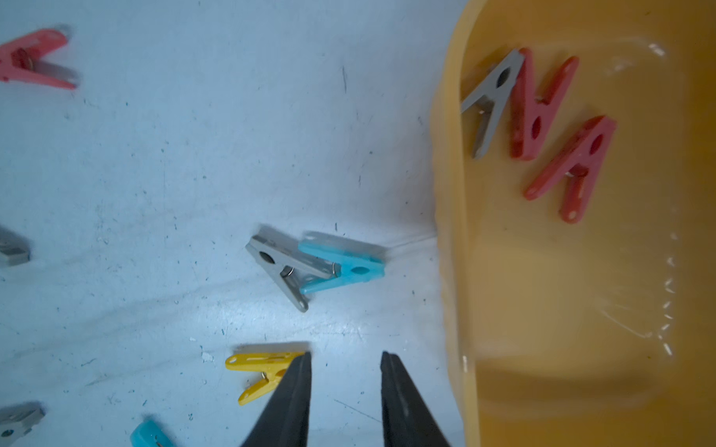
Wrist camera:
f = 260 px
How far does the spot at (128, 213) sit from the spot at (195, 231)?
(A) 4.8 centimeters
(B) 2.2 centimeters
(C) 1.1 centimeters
(A)
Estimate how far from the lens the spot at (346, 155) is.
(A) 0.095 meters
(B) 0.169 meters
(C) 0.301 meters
(B)
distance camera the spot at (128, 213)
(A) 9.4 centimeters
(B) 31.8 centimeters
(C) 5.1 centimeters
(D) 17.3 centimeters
(D)
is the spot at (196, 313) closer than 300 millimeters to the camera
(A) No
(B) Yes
(B)
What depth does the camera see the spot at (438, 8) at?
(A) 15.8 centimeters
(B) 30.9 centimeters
(A)
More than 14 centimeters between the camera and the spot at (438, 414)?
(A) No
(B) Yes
(B)
